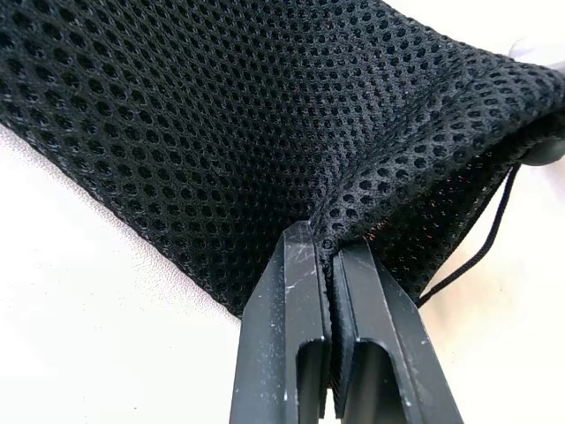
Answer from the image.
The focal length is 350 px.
Input: Give the pixel coordinates of the pouch.
Output: (264, 132)
Input: From this vantage point, how far off is point (79, 231)? Round it. Write numbers in words.
Output: Nine centimetres.
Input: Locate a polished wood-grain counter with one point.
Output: Not in view.
